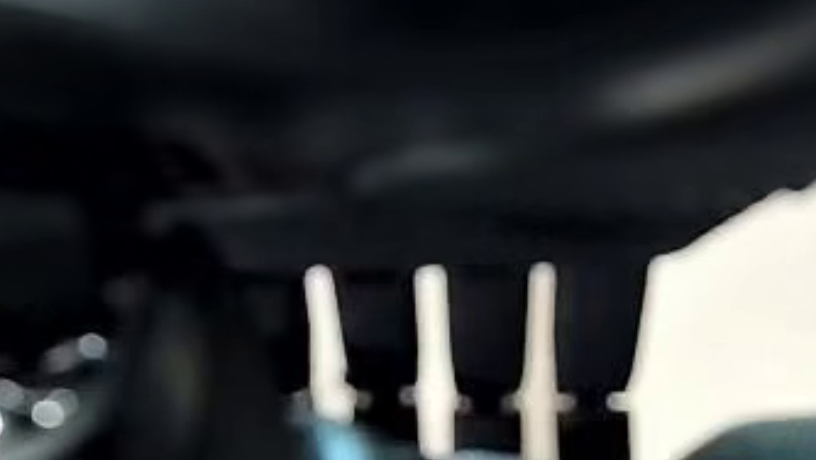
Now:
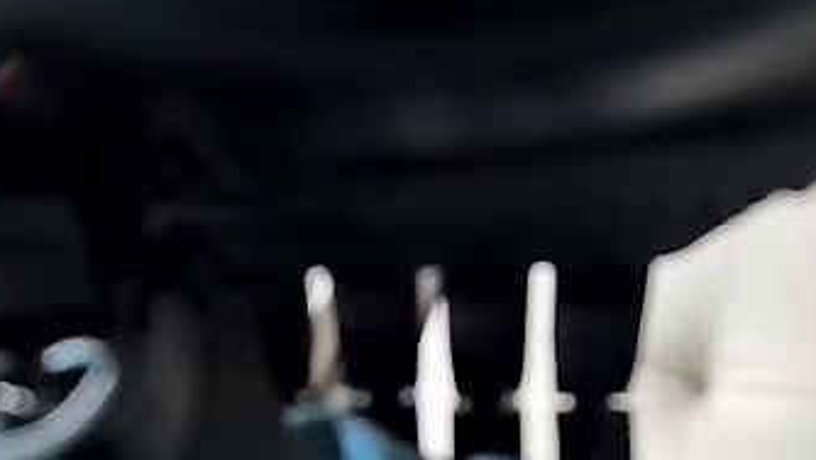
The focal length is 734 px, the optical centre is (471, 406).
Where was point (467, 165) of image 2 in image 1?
on the gripper
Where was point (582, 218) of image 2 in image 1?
on the gripper
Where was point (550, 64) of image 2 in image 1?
on the gripper
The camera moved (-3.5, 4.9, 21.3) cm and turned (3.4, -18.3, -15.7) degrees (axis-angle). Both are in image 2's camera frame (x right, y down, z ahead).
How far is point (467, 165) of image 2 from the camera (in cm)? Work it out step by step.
Same point in image 1: it moves with the camera, so can't triangulate
Estimated depth ≈ 6.3 cm
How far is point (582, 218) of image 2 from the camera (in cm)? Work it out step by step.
Same point in image 1: it moves with the camera, so can't triangulate
Estimated depth ≈ 7.2 cm
